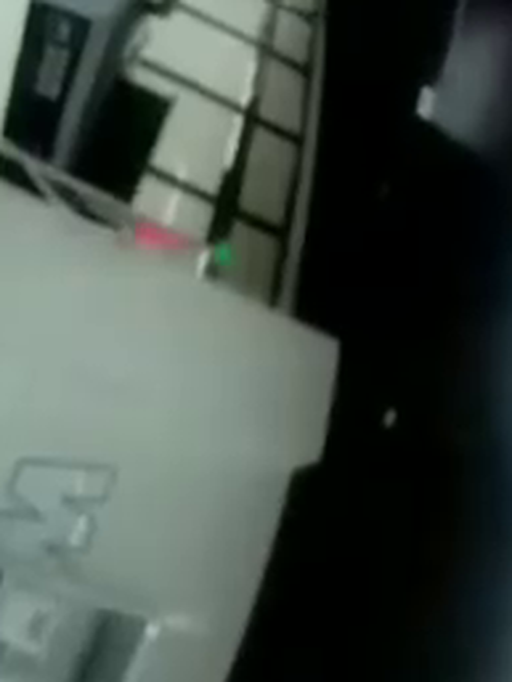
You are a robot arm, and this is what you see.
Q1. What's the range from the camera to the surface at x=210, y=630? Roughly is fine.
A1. 9 ft

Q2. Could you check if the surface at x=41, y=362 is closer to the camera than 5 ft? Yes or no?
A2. no

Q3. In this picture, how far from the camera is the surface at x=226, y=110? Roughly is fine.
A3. 14 ft

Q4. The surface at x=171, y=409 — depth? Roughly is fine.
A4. 9 ft

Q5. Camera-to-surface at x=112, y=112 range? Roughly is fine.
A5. 9 ft

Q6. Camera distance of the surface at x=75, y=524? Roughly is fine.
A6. 8 ft

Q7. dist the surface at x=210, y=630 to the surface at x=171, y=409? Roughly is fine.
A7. 4 ft

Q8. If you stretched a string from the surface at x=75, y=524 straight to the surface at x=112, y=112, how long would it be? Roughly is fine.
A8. 7 ft

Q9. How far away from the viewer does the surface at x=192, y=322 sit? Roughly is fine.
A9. 10 ft

